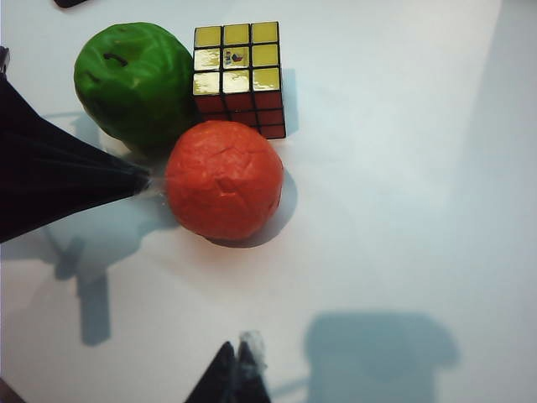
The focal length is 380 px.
### The wrinkled orange-red round fruit located at (224, 170) — left of the gripper or not?
Yes.

### Would the wrinkled orange-red round fruit located at (224, 170) remain out ahead of the end effector after it moves 30 cm forward?
No.

